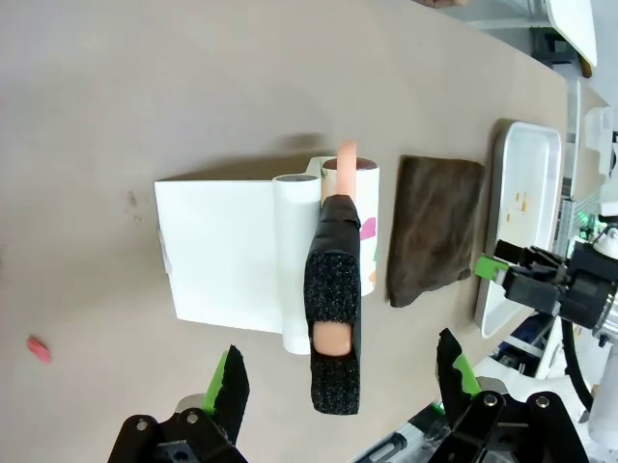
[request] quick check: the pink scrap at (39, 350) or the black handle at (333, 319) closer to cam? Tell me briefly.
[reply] Looks like the black handle.
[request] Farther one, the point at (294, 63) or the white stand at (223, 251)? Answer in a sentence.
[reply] The point at (294, 63) lies farther out.
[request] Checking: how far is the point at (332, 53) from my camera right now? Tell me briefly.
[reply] About 263 mm.
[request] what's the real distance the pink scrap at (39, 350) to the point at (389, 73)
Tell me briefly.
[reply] About 375 mm apart.
